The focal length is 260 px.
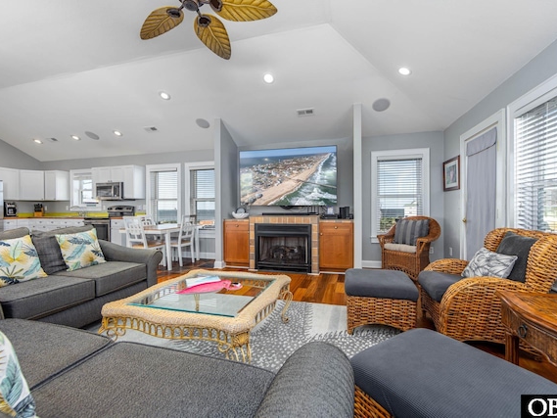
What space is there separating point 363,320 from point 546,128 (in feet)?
7.11

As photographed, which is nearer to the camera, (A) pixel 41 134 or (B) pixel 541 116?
(B) pixel 541 116

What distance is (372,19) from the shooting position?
253 centimetres

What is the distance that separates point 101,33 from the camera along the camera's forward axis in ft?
10.3

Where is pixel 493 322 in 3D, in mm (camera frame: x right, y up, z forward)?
(1550, -816, 1825)

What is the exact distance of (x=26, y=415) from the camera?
550 millimetres

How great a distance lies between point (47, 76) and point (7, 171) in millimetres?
3456

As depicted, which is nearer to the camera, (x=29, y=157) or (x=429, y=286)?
(x=429, y=286)

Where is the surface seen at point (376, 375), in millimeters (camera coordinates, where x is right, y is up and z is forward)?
(382, -647, 1000)

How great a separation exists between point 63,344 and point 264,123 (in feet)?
13.2

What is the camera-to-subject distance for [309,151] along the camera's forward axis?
179 inches

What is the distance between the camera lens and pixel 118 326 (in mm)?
1832

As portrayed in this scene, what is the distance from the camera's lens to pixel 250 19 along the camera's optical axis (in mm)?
2069

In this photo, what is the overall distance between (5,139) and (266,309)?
26.4 feet

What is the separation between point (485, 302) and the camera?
71.4 inches

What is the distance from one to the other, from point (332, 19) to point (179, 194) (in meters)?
4.43

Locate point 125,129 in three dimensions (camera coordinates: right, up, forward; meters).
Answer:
(-3.02, 1.57, 5.27)

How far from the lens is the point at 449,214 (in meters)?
3.99

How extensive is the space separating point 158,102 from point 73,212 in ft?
14.5

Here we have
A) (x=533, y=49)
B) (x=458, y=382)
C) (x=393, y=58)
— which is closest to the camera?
(x=458, y=382)

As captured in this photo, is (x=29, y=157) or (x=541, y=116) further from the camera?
(x=29, y=157)

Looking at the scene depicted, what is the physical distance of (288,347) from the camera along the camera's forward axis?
6.58ft

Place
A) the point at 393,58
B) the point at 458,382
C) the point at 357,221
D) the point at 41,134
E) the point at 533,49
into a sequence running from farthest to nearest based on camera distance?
the point at 41,134 → the point at 357,221 → the point at 393,58 → the point at 533,49 → the point at 458,382
